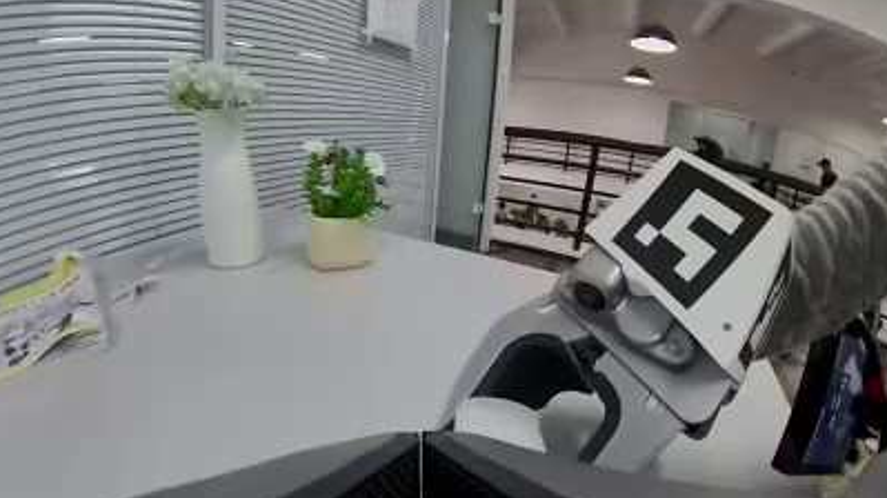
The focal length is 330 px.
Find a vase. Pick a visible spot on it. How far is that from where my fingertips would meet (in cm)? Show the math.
Where the fingertips would meet: pixel (442, 415), depth ≈ 11.0 cm
Vase: pixel (341, 243), depth ≈ 49.2 cm
Ahead = object depth - fingertip depth = 49.2 - 11.0 = 38.2 cm
Right of the fingertips ≈ -12.5 cm
Down from the fingertips ≈ -8.2 cm
Total distance = sqrt(ahead^2 + right^2 + down^2) = sqrt(38.2^2 + (-12.5)^2 + (-8.2)^2) = 41.0 cm
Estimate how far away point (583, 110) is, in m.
3.734
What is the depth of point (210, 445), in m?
0.210
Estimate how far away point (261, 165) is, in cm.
84.9
